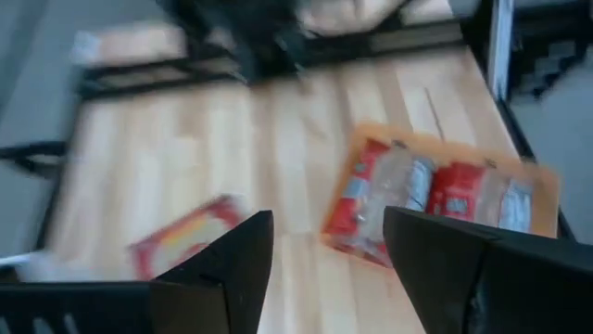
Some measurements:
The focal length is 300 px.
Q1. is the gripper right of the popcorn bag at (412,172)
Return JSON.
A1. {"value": false}

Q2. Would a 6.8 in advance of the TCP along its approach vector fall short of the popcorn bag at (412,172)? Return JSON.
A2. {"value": true}

